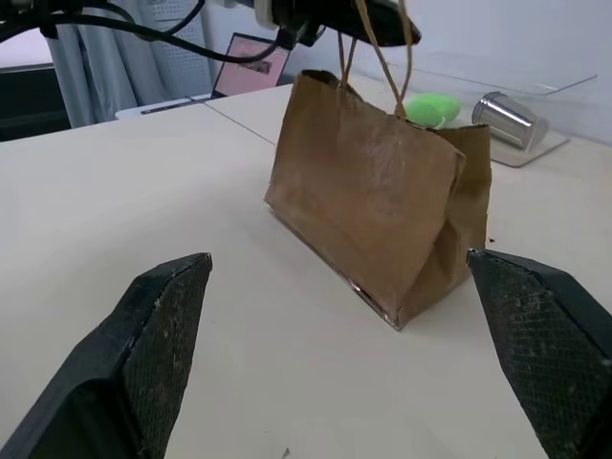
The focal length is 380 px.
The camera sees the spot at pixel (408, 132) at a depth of 259 mm.
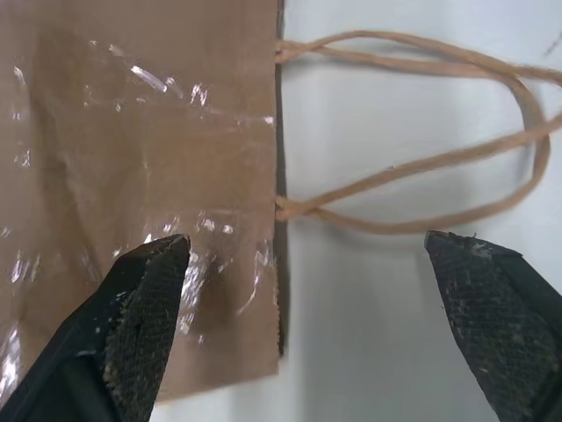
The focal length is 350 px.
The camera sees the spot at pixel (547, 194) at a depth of 102 mm.
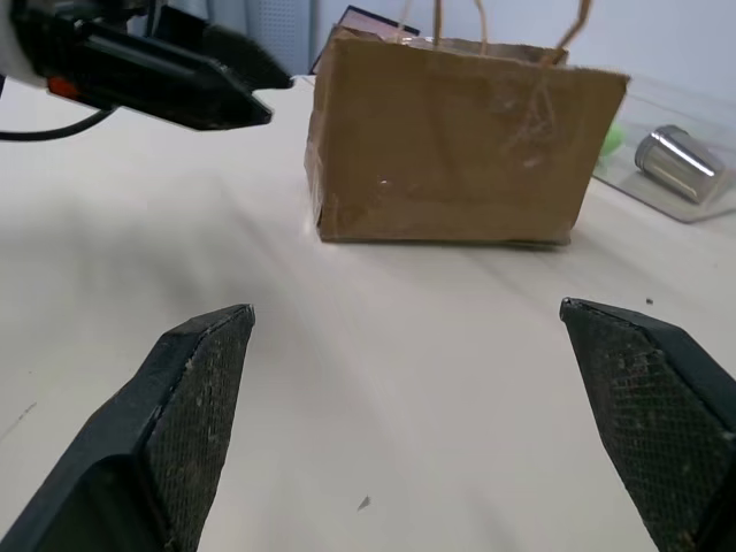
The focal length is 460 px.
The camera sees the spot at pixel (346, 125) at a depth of 305 mm.
